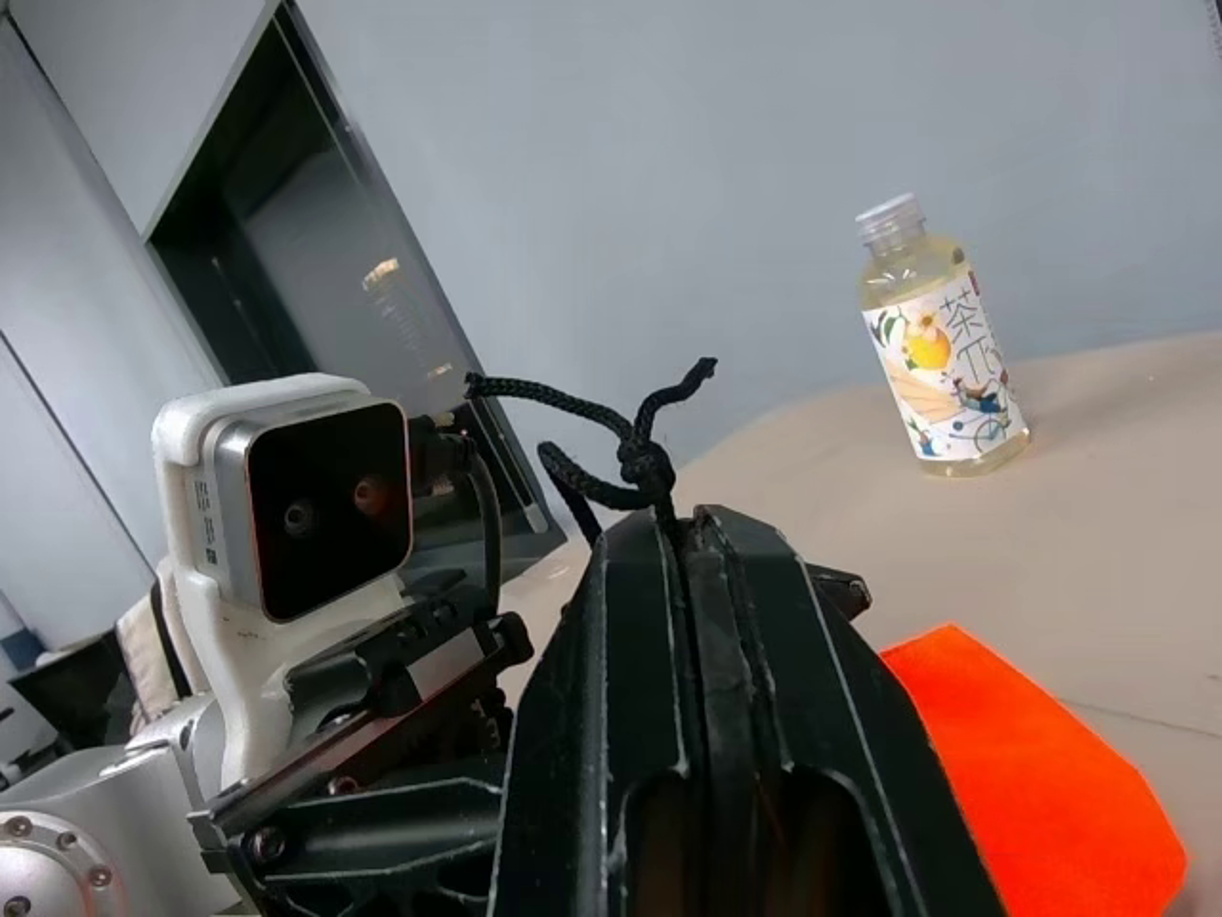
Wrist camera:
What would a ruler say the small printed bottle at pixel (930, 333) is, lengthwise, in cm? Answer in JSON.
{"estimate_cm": 17.2}
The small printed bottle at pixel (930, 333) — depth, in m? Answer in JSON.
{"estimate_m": 0.437}
